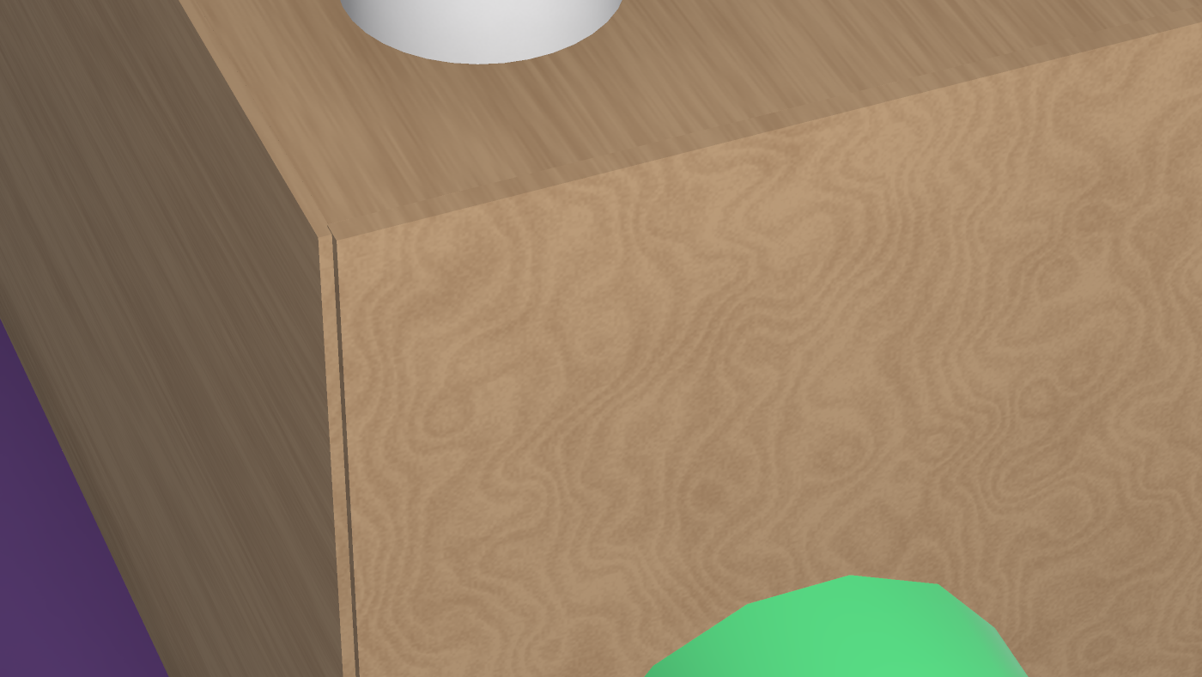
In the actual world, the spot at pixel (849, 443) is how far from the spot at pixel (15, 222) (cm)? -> 39.9 cm
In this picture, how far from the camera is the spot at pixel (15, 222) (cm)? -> 130.7 cm
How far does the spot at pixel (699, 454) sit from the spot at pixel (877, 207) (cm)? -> 8.4 cm
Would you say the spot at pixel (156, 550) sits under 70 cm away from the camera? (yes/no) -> no
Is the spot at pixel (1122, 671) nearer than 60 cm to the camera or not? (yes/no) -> no
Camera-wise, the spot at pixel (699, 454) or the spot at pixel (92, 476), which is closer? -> the spot at pixel (699, 454)
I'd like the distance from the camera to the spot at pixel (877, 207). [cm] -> 97.1 cm
